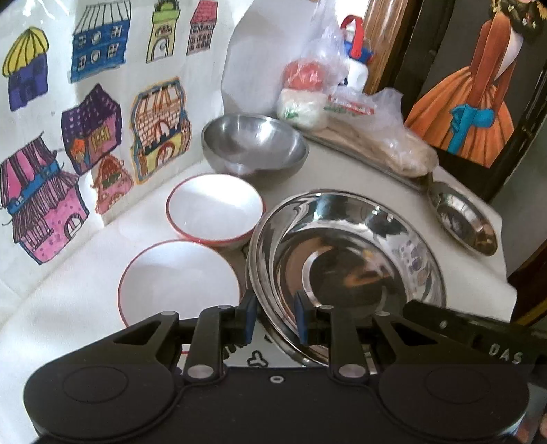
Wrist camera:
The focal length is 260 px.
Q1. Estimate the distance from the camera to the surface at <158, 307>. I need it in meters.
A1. 0.190 m.

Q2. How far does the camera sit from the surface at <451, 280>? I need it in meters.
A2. 0.271 m.

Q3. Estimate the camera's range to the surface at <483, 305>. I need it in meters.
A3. 0.251 m.

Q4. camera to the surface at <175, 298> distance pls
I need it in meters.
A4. 0.198 m.

